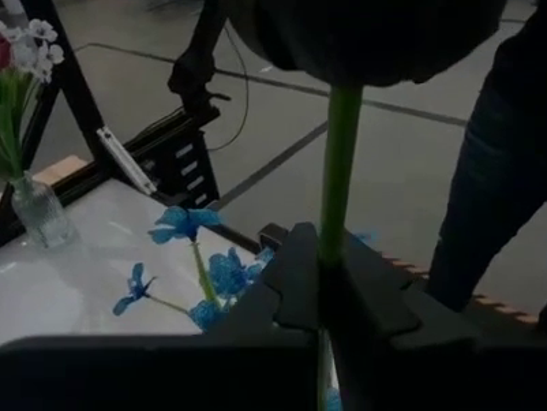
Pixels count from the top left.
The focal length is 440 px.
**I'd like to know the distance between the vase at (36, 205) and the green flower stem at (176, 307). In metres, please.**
0.298 m

